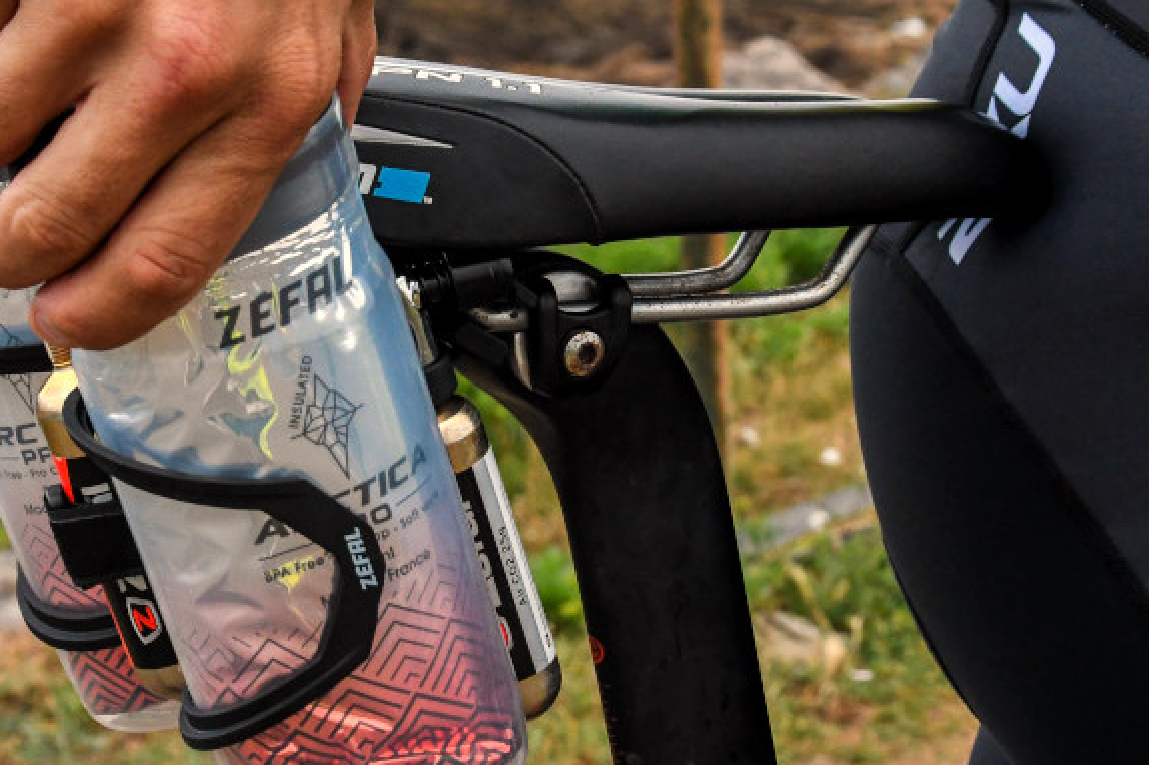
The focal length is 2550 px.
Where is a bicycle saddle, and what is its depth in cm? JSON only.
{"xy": [661, 161], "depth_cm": 64.5}
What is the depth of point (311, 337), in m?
0.586
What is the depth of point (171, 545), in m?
0.598
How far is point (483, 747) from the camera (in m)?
0.633
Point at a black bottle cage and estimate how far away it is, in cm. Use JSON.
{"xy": [295, 515], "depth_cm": 58.4}
